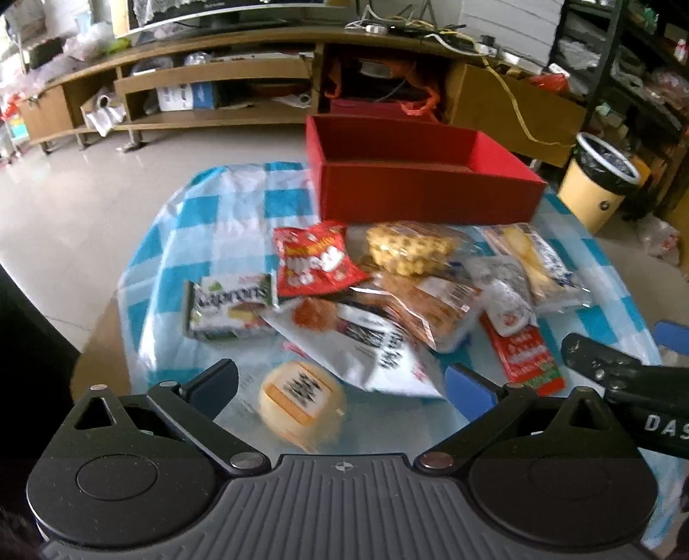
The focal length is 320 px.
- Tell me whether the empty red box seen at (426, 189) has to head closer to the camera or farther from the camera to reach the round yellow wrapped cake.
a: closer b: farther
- a
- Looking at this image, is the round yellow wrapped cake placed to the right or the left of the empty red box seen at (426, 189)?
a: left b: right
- a
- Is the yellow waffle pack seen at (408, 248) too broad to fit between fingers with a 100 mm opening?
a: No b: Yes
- a
